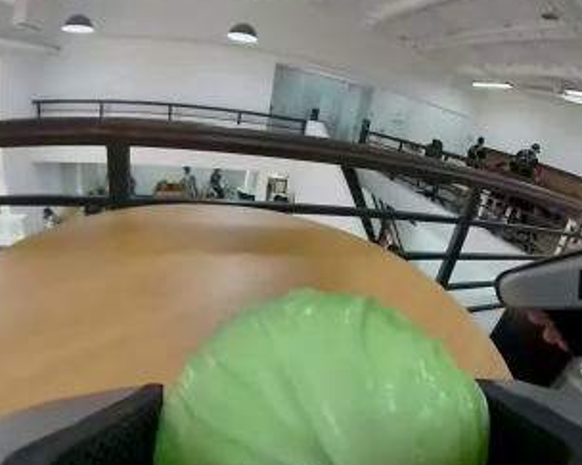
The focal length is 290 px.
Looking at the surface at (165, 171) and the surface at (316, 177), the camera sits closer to the surface at (316, 177).
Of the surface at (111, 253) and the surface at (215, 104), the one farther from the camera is the surface at (215, 104).
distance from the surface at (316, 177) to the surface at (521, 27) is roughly 3.3 m
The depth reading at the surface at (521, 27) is 2.5 m.
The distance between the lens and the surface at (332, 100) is 4.3 m.
